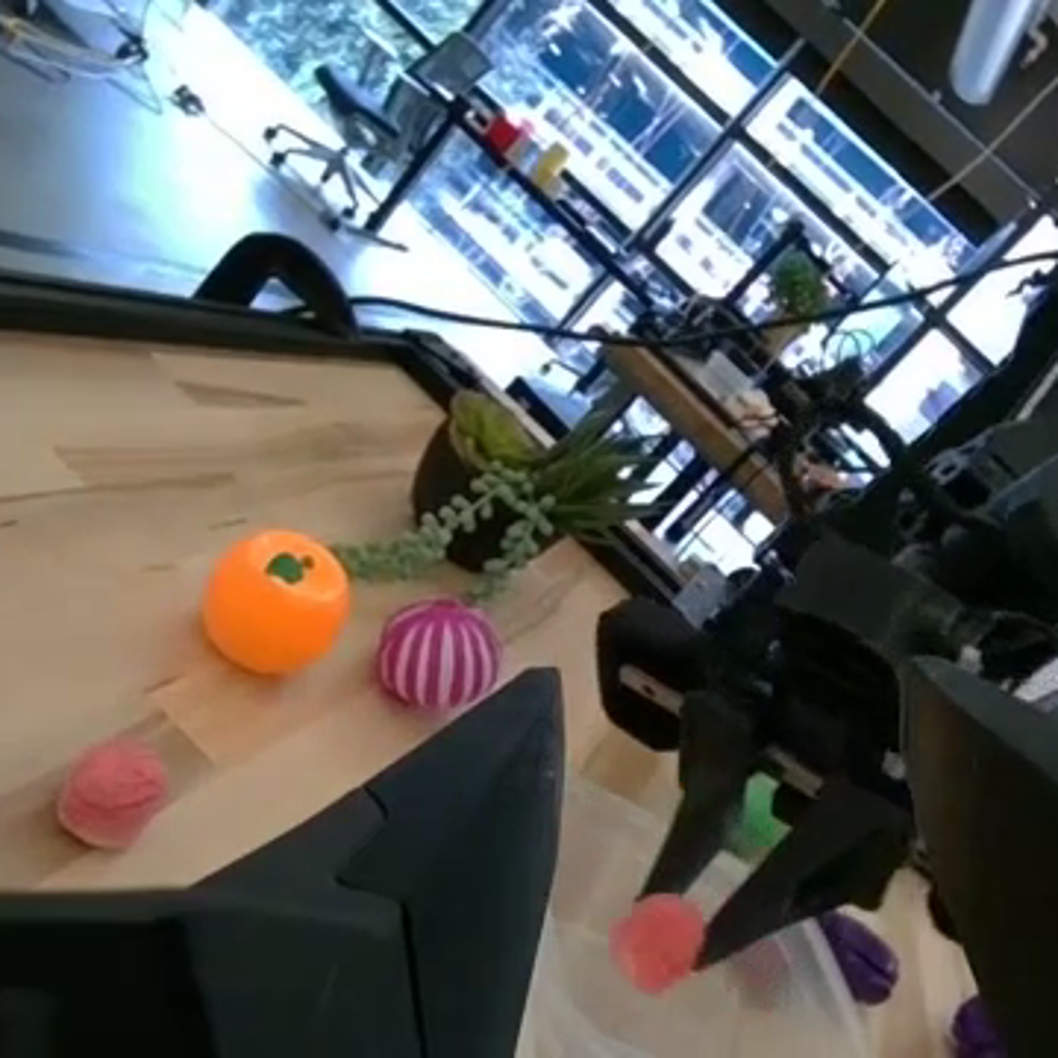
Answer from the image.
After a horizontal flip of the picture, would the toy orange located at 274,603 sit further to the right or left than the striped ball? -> right
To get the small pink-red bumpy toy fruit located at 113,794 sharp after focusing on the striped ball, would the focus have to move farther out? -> no
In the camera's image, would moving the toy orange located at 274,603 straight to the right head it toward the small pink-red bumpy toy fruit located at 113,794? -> no
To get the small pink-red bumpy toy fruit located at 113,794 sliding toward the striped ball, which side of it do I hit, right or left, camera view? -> left
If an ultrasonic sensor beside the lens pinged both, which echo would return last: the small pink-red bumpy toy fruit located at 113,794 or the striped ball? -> the striped ball
